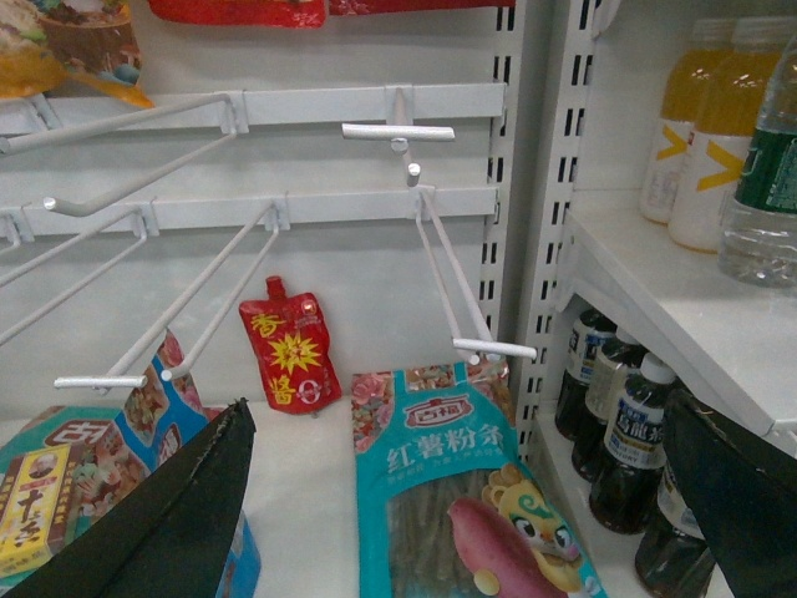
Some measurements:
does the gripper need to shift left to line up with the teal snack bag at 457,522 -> no
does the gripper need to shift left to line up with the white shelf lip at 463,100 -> no
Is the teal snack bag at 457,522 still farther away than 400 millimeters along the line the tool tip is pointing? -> no
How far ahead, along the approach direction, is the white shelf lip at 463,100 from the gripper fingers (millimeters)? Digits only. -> 424
